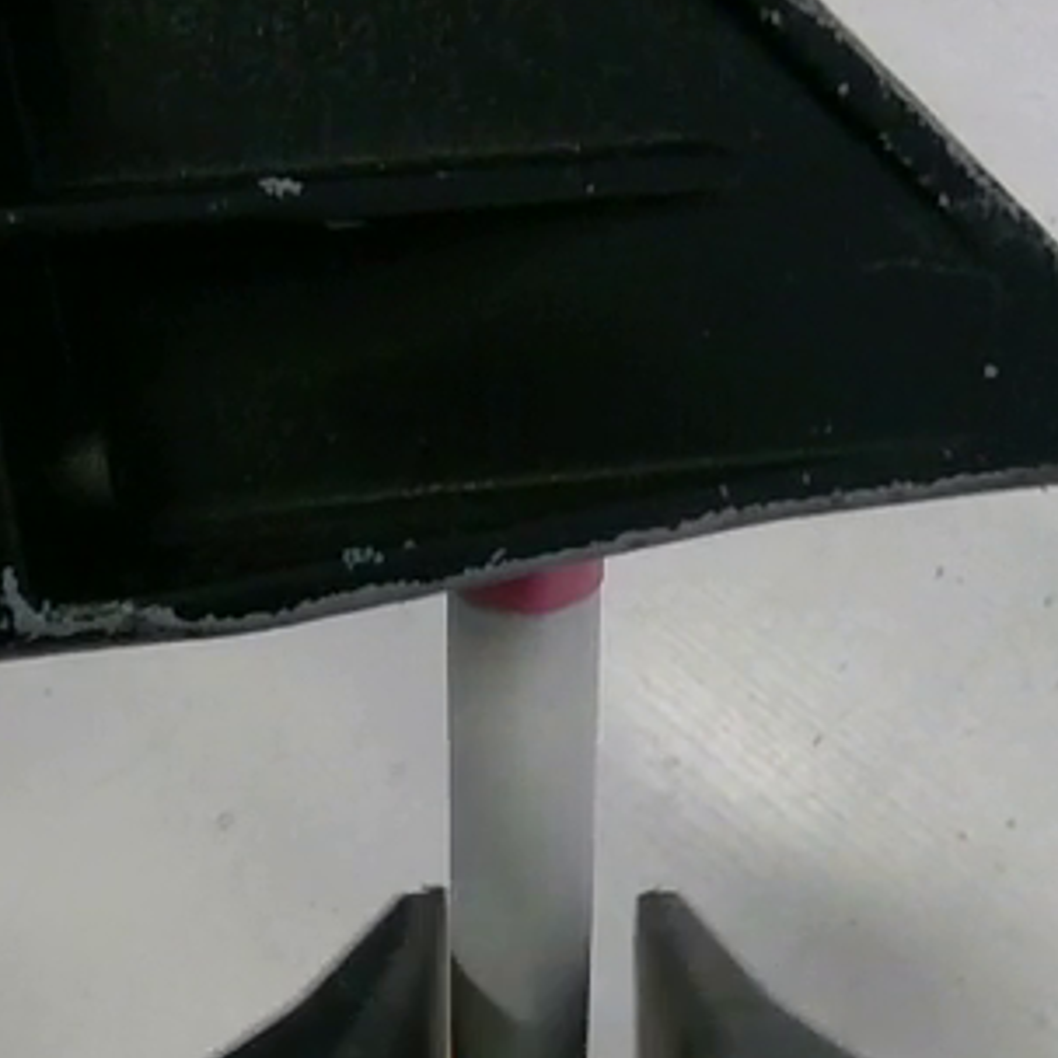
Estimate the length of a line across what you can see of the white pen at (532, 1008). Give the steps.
Actual span ≈ 1.1 cm
Edges: (451, 1006), (584, 1010)
Span in pixels = √((584 − 451)² + (1010 − 1006)²) = 133 px
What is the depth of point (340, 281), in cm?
8.4
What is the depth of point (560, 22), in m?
0.083
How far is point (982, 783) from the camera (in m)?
0.287
